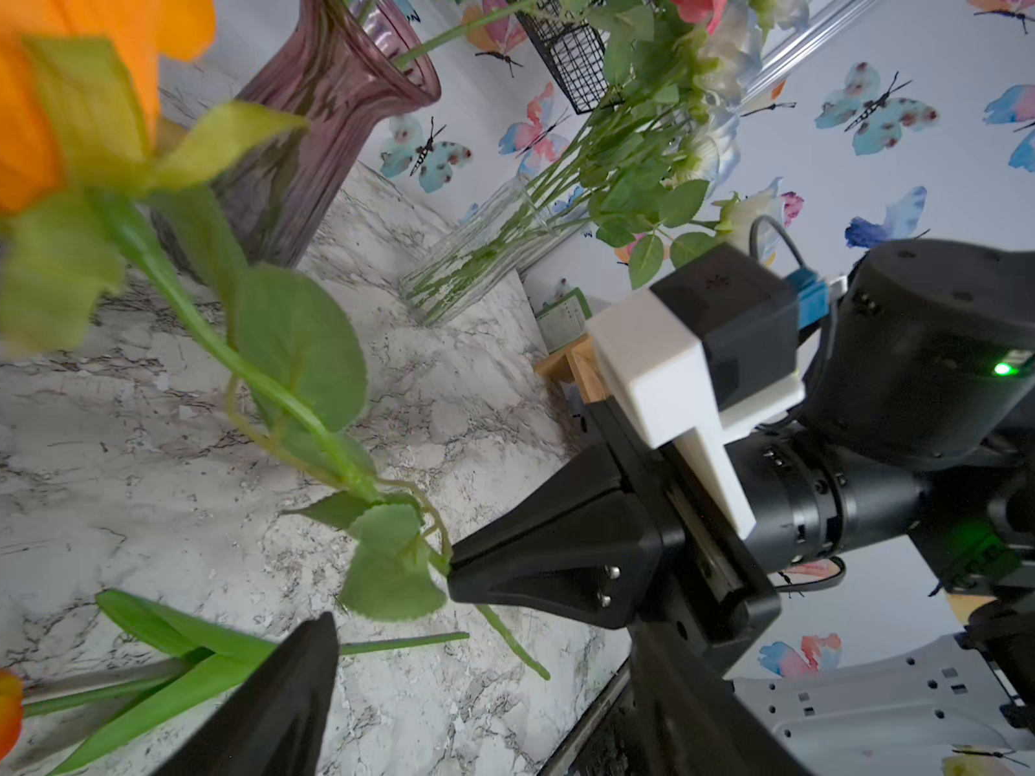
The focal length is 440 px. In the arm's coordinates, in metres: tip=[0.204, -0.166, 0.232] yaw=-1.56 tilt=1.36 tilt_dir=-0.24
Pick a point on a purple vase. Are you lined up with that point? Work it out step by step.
Purple vase: at (332, 79)
Spot straight below the gripper: (123, 751)
Error right in the picture ≈ -0.090 m (measured in the arm's xy plane; from this camera angle, the point appears right of the landing spot)
Error up in the picture ≈ 0.266 m
Picture right, in the arm's axes = (cos(yaw), sin(yaw)) = (cos(-1.56), sin(-1.56)) = (0.011, -1.000)
Picture up, in the arm's axes = (-sin(yaw), cos(yaw)) = (1.000, 0.011)
Move = error right × picture right + error up × picture up = -0.090 × (0.011, -1.000) + 0.266 × (1.000, 0.011) = (0.265, 0.093) m
Goal = tip + move = (0.204, -0.166) + (0.265, 0.093) = (0.469, -0.073) m
Distance to move = √(0.265² + 0.093²) = 0.281 m
Lined up (within 0.02 m)? 0.281 ≥ 0.02, so no
